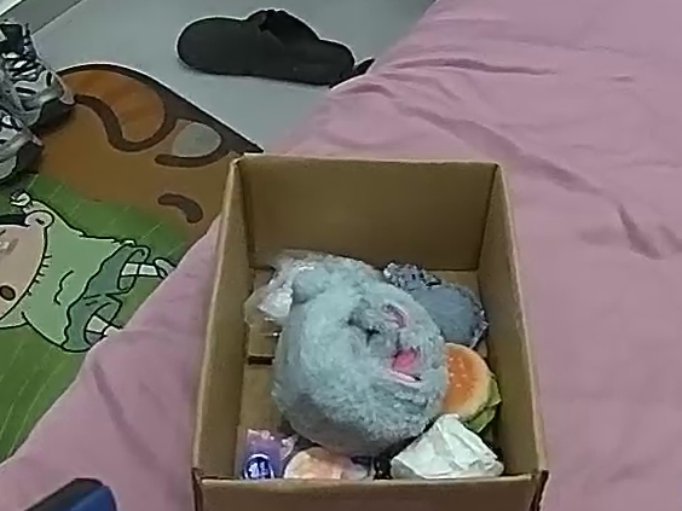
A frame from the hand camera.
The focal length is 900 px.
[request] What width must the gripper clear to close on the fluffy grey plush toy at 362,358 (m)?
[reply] 0.082 m
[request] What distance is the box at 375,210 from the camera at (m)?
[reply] 0.507 m
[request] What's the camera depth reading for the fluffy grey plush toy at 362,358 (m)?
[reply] 0.415 m
